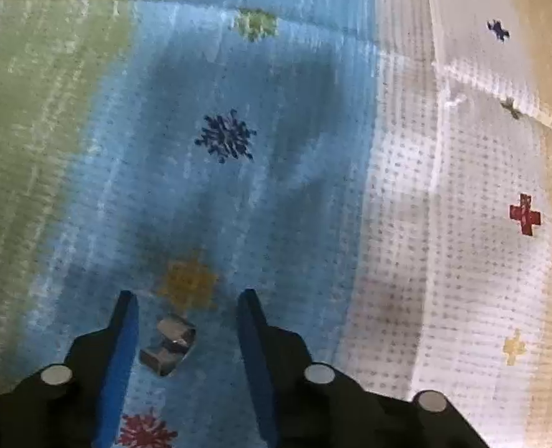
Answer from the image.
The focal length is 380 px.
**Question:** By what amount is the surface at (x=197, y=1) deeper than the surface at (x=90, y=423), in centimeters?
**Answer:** 9.9

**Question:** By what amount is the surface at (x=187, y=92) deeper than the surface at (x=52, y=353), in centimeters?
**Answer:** 2.9

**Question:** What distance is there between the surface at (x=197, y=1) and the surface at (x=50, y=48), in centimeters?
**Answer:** 7.7

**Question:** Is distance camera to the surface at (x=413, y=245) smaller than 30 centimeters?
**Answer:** Yes.

